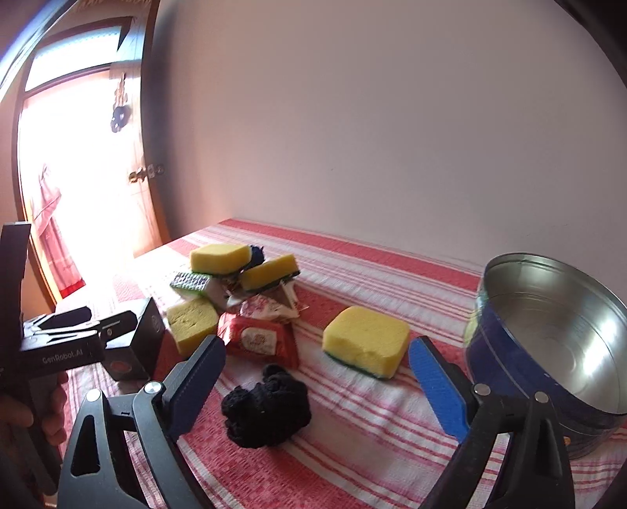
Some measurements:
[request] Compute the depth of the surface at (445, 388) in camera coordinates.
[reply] 6.8 cm.
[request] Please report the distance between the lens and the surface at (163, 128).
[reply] 80.4 cm.
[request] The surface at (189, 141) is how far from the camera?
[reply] 72.1 cm.
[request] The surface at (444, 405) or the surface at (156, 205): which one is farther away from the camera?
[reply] The surface at (156, 205).
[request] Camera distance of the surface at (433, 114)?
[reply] 30.0 cm.
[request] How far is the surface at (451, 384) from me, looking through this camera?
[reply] 6.5 cm.
